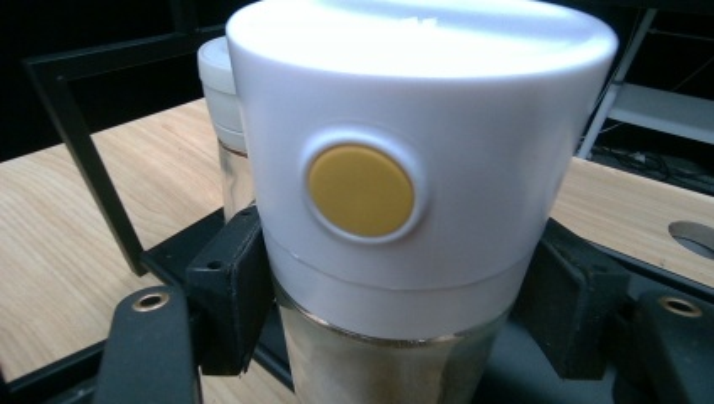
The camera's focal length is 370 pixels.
Estimate how far from the lens the white-lidded jar seen at (214,61) is. Roughly is fine. Reply in plain English.
It's roughly 14 centimeters from the lens.
Am I right that the round yellow button is wider than 3 centimeters?
no
